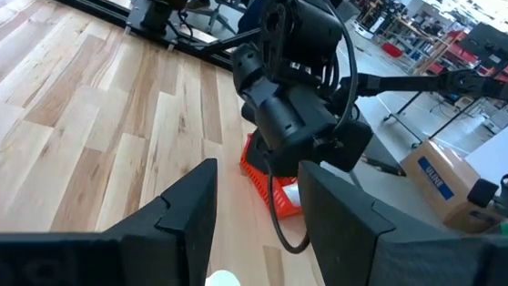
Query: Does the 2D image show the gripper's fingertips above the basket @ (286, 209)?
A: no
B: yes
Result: B: yes
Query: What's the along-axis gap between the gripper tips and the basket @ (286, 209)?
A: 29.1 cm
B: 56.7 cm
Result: A: 29.1 cm
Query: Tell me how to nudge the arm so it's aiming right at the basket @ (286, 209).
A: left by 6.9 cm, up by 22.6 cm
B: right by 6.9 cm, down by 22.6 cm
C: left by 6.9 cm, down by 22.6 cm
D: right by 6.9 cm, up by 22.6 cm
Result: B: right by 6.9 cm, down by 22.6 cm
